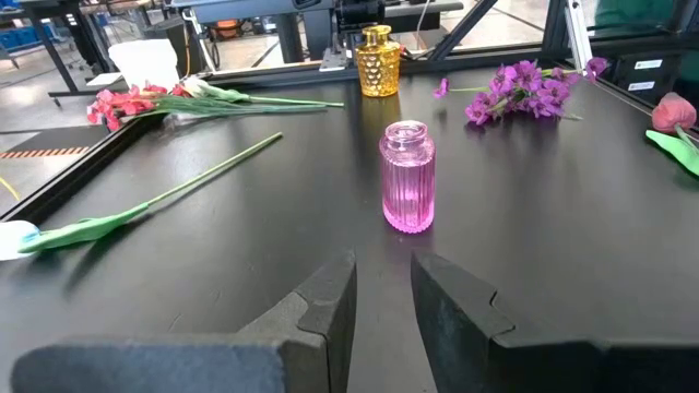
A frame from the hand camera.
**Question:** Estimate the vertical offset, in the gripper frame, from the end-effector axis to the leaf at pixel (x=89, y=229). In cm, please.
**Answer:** 8.4 cm down.

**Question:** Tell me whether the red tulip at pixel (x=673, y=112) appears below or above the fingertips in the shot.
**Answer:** Above.

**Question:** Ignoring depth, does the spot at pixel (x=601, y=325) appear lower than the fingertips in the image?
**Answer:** Yes.

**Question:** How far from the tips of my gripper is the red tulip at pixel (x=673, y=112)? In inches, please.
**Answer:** Around 17.6 in.

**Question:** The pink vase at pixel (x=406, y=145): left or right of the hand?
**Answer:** Right.

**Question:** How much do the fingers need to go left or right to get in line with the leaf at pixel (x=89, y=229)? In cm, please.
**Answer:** 26.0 cm to the left.

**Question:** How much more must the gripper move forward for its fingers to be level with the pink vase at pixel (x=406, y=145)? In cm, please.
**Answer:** Around 17.6 cm.

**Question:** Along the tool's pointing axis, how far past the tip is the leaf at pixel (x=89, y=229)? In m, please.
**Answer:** Around 0.204 m.

